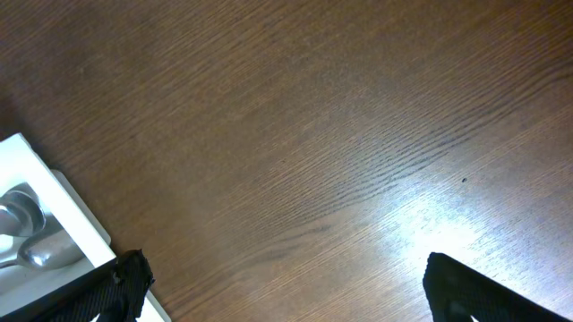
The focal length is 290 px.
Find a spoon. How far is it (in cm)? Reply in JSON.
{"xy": [48, 250], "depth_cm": 24.8}
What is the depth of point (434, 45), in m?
0.255
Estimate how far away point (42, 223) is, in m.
0.249
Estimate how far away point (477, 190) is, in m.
0.285
